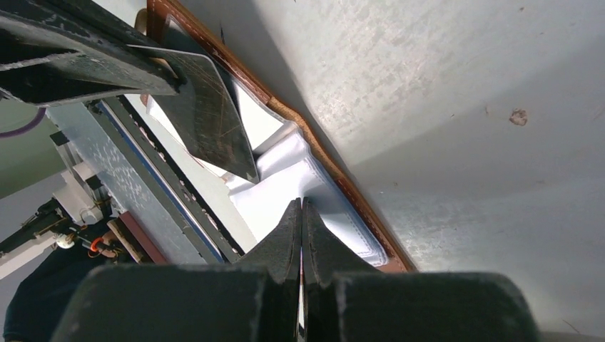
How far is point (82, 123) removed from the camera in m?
0.45

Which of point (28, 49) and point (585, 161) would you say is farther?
point (28, 49)

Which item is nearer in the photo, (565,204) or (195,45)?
(565,204)

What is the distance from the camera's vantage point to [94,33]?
0.11 m

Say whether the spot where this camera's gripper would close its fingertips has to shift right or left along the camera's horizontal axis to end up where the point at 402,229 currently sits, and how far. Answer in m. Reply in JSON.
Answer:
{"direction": "right", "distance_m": 0.041}

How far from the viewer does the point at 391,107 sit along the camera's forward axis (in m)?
0.10

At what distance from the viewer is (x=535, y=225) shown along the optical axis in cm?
8.6

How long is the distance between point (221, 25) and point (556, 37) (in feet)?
0.38

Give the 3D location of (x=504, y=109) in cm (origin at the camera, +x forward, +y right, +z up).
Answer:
(7.6, 5.0, 1.5)

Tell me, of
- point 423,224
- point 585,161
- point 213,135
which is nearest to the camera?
point 585,161

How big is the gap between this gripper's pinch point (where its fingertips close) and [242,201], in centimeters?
5.7

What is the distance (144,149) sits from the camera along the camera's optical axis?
1.020 ft

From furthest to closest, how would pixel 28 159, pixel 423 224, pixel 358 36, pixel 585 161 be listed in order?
pixel 28 159, pixel 423 224, pixel 358 36, pixel 585 161

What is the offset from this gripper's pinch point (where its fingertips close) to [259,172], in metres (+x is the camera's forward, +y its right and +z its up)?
(0.011, -0.022, 0.016)

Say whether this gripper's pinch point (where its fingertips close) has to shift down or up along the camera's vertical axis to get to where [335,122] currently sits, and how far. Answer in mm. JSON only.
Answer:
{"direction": "up", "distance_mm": 35}

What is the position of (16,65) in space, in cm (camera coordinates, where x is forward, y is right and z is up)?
(12.3, -11.6, 4.3)

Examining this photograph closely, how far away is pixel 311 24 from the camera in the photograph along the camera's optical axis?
100mm

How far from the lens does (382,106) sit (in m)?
0.10

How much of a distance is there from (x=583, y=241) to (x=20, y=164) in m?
2.03

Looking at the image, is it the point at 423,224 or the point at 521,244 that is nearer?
the point at 521,244

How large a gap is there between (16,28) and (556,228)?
7.41 inches

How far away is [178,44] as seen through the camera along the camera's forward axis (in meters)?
0.14

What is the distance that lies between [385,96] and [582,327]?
93 millimetres

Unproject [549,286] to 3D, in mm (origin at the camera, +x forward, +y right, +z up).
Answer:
(93, 75, -35)

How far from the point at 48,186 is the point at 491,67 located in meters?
2.18

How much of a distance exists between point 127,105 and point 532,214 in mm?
305

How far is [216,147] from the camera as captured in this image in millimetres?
165
